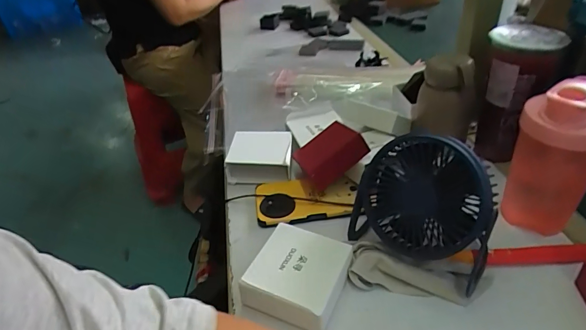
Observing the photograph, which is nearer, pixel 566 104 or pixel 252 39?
pixel 566 104

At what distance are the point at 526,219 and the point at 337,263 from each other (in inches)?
9.79

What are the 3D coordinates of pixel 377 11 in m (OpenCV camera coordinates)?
(0.333, -0.605, 1.510)

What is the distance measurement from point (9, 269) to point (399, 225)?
352mm

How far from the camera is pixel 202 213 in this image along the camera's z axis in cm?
169.9

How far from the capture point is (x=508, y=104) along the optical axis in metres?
0.53

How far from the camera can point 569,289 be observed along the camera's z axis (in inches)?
15.44

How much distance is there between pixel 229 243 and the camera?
0.48 meters

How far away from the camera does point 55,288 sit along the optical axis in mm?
216

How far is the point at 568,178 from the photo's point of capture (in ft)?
1.35

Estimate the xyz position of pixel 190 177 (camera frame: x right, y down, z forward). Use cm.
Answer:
(-43.8, 5.4, 163.1)

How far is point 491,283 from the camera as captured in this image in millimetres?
409

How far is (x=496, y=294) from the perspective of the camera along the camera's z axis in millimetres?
400

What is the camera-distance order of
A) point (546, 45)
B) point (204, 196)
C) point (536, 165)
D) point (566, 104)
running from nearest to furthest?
1. point (566, 104)
2. point (536, 165)
3. point (546, 45)
4. point (204, 196)

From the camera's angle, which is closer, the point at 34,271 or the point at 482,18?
the point at 34,271

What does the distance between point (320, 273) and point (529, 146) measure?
10.56 inches

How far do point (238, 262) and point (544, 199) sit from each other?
0.36 metres

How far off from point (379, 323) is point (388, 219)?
0.11 metres

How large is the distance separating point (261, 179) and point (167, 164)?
3.888 ft

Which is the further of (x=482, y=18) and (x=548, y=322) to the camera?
(x=482, y=18)

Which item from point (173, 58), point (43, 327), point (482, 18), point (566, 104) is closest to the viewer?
point (43, 327)

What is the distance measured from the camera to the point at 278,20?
5.190ft

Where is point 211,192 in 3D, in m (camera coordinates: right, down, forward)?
(-0.339, 0.115, 1.588)
